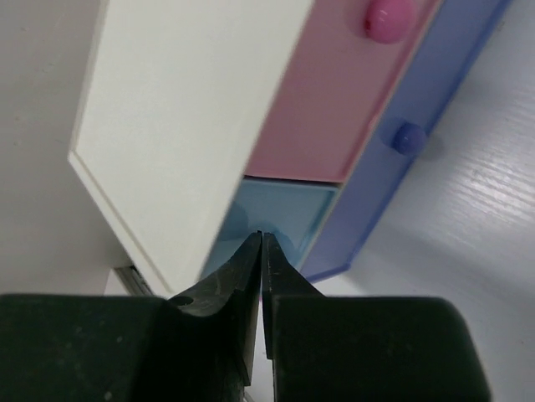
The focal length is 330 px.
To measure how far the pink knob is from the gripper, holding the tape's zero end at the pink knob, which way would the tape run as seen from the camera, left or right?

left

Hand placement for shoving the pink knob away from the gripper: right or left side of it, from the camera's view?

left

